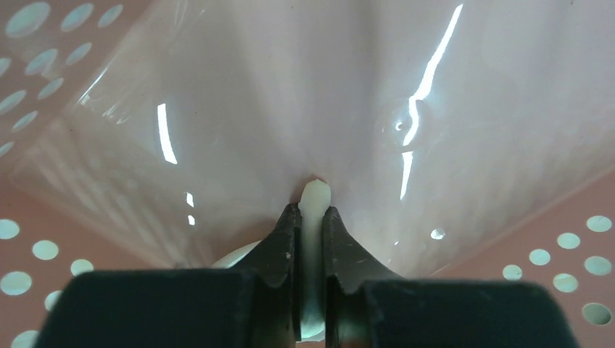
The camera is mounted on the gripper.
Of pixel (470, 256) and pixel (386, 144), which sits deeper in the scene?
Pixel (470, 256).

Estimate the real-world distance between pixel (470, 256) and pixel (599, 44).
11.6 cm.

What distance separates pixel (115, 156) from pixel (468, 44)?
14.6 cm.

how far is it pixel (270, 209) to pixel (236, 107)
5.1 cm.

